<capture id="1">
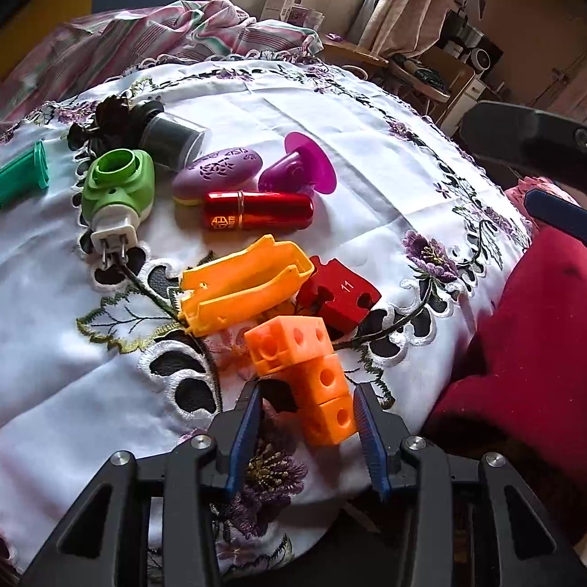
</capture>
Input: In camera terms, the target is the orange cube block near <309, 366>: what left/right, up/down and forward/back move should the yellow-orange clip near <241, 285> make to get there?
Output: 3 centimetres right / 4 centimetres down / 2 centimetres back
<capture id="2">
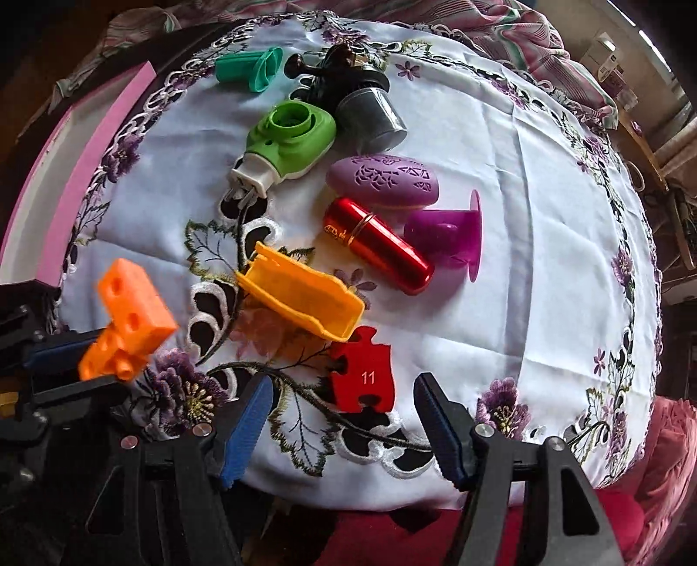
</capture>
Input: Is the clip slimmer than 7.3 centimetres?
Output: yes
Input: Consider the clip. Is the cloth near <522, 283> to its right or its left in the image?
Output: right
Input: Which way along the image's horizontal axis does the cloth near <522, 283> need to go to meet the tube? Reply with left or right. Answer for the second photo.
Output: left
